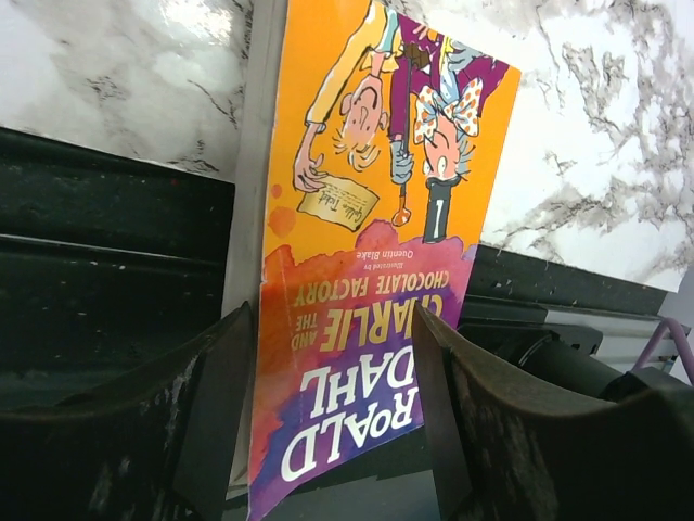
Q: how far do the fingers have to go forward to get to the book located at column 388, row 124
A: The book located at column 388, row 124 is 2.6 in ahead.
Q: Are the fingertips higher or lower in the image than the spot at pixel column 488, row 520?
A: The fingertips are higher in the image.
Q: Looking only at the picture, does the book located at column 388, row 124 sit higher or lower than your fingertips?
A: The book located at column 388, row 124 is higher in the picture.
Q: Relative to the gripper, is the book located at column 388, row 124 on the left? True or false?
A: False
